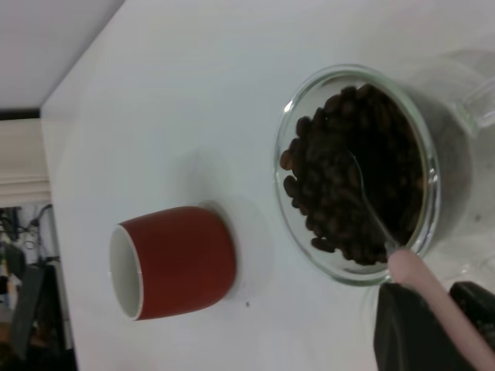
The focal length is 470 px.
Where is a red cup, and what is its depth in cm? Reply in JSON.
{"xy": [172, 256], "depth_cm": 37.2}
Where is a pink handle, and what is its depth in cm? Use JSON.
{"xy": [407, 268], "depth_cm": 13.2}
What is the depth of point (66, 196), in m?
0.872
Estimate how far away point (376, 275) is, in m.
0.190
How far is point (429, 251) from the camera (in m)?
0.255
